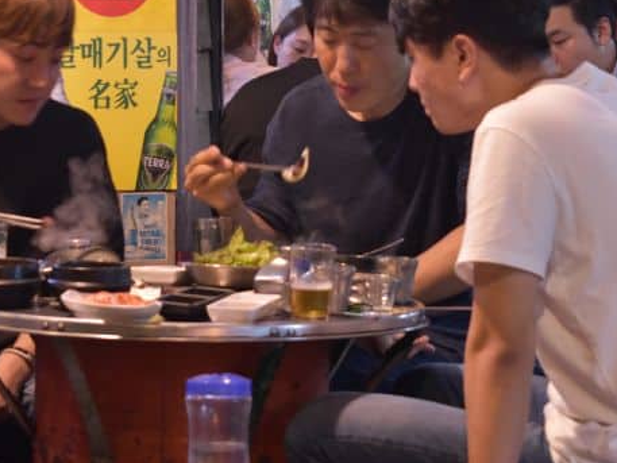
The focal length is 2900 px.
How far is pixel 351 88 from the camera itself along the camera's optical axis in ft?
24.6

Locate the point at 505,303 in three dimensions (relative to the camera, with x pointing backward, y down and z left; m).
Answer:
(-5.10, 0.13, -0.35)

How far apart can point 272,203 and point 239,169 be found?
72 cm

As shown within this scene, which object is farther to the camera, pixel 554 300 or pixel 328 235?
pixel 328 235

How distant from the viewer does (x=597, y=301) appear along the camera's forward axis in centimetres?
521

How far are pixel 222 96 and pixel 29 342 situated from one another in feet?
10.6

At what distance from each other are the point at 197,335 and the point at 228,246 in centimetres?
121

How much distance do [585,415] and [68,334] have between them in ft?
3.52

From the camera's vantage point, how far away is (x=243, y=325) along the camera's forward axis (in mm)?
5632

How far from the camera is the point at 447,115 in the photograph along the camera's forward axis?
570 centimetres

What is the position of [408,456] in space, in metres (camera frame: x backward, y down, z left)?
(-5.72, 0.44, -0.20)

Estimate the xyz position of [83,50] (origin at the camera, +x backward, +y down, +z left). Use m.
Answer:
(-9.46, -0.59, 0.74)

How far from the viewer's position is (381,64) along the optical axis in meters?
7.46

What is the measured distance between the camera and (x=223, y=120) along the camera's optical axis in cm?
1041

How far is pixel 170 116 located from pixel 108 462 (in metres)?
3.49

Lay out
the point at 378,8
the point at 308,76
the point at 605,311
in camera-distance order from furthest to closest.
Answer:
the point at 308,76 → the point at 378,8 → the point at 605,311

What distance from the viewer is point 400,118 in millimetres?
7639

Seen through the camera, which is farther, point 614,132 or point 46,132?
point 46,132

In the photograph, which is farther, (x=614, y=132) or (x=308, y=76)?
(x=308, y=76)

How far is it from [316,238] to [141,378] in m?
1.64

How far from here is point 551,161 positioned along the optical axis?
5.18m

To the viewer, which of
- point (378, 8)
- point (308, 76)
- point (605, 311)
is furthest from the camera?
point (308, 76)

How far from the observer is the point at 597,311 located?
5.22 m
